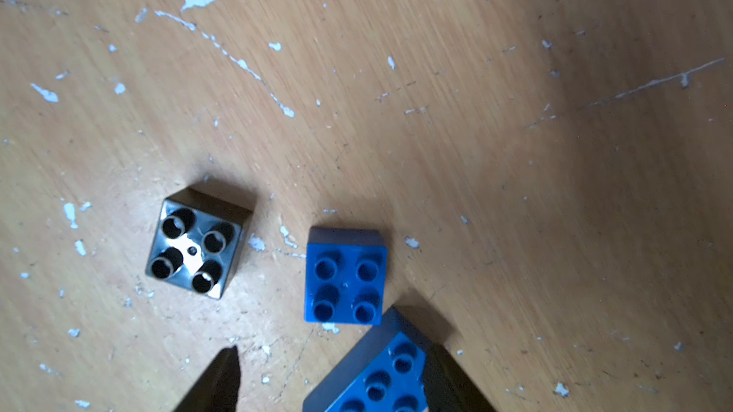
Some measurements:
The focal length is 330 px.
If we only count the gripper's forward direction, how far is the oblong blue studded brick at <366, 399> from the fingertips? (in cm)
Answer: 2.0cm
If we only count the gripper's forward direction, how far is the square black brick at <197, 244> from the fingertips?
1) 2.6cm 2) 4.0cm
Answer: 2
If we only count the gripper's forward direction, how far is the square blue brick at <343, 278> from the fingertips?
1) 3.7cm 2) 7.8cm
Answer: 1
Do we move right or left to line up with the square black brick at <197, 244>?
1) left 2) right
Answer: 1
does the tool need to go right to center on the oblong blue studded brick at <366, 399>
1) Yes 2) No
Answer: 1
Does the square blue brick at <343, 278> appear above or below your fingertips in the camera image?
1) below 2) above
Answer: 2
